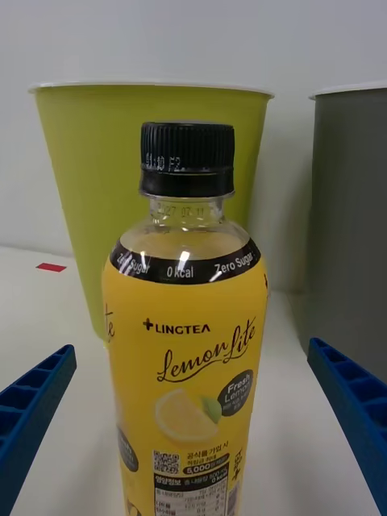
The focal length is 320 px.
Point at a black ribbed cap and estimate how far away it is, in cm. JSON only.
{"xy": [168, 158], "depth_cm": 9.2}
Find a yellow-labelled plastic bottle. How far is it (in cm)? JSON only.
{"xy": [185, 305], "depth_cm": 9.4}
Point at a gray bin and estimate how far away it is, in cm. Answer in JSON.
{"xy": [347, 239], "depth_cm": 22.4}
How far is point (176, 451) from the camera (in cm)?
11.8
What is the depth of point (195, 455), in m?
0.12
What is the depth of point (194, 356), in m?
0.10
